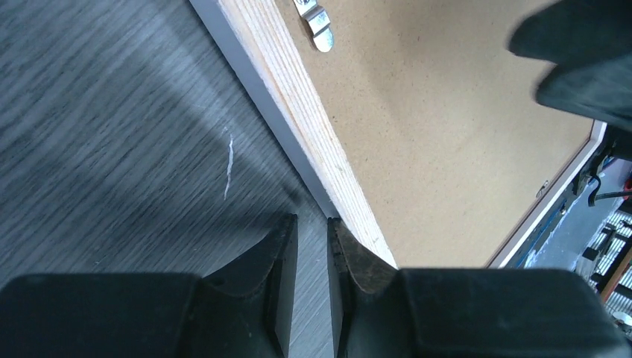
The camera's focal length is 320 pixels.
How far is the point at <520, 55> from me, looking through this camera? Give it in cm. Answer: 13 cm
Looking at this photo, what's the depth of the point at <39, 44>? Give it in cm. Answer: 8 cm
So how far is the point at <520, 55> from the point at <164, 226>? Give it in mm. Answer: 151 mm
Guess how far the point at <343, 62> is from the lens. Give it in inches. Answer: 5 in
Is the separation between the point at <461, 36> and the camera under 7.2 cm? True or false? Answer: False
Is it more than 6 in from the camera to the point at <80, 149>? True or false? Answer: False
